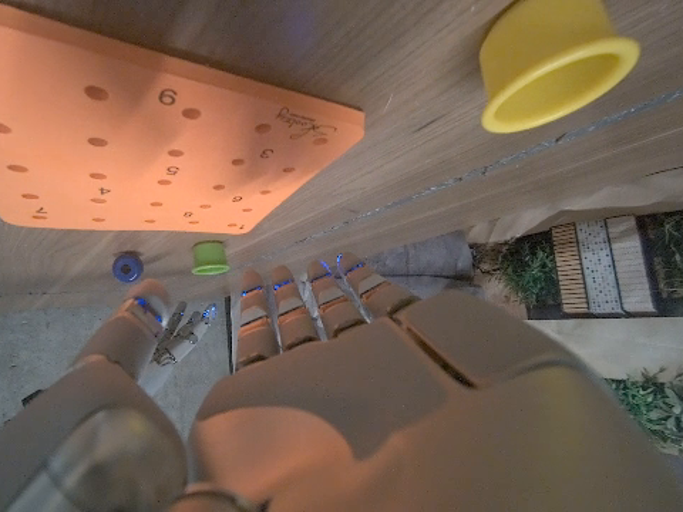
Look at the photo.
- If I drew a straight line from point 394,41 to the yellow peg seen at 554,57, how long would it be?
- approximately 62 millimeters
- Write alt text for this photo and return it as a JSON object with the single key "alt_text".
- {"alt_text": "A robotic hand beside a wooden surface holding an orange board with numbered holes and yellow, green and blue pieces."}
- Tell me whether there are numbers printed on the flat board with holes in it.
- Yes, there are.
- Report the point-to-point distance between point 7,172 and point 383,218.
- approximately 371 millimeters
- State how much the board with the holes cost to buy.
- Can't tell from the photo.
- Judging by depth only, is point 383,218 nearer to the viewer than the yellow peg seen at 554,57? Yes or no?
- no
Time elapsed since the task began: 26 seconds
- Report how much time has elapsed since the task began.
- 26 seconds
